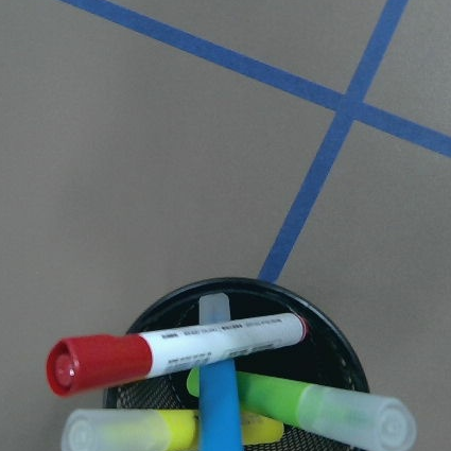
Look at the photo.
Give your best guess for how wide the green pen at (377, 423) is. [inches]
0.5 inches.
